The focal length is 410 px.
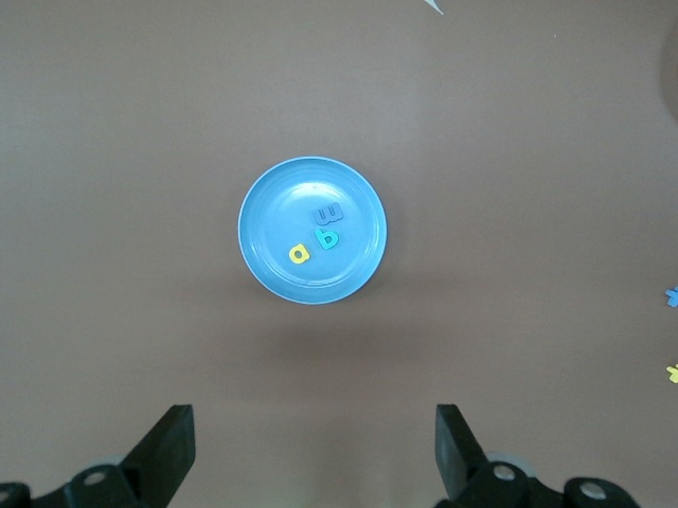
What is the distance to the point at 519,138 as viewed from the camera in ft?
1.796

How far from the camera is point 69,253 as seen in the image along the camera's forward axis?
1.889 ft

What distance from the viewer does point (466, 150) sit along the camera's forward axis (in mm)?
551

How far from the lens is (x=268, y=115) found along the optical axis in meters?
0.543

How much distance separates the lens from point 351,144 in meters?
0.550

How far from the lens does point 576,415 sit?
2.024ft

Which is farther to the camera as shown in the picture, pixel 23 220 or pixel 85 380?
pixel 85 380

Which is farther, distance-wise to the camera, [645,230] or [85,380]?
[85,380]

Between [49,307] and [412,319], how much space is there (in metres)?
0.527

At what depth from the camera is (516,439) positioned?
0.624 m

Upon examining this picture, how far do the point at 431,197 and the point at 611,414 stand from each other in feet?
1.420

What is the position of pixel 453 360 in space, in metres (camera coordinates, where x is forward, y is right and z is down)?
(0.602, 0.164, 0.150)

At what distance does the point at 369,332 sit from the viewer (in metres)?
0.595

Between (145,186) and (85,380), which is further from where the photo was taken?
(85,380)

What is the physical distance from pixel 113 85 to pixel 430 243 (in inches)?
18.67

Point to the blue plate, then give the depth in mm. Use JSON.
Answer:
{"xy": [275, 212], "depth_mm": 558}

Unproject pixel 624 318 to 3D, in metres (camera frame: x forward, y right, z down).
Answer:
(0.591, 0.410, 0.086)

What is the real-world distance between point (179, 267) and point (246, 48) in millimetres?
308
